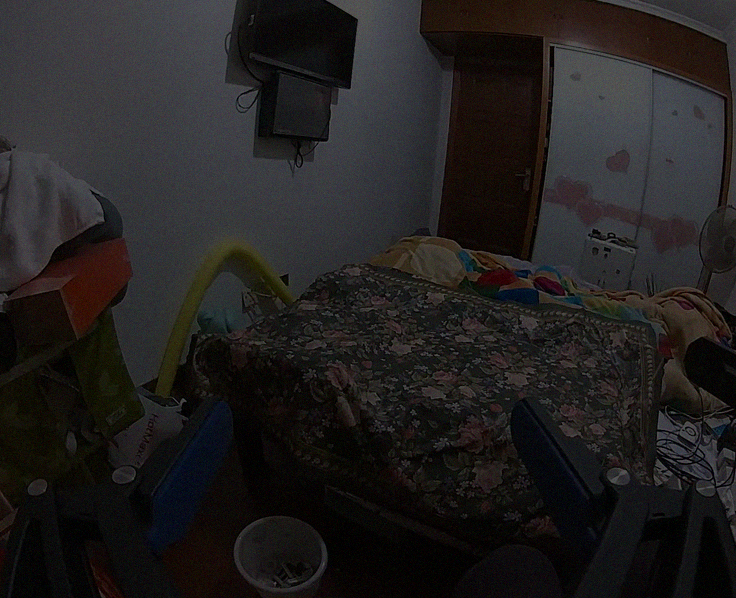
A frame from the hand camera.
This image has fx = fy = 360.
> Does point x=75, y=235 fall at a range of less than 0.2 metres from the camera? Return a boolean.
false
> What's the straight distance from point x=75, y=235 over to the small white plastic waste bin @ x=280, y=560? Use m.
0.82 metres
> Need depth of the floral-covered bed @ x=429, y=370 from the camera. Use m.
0.70 metres
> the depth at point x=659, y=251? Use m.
1.85 metres
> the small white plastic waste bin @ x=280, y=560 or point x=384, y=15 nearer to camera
the small white plastic waste bin @ x=280, y=560
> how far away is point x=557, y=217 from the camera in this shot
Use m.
2.18 metres
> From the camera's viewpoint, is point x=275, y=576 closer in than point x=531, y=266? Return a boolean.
true
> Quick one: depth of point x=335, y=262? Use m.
2.06 metres
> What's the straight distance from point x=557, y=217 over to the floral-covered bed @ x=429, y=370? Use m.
2.03 metres
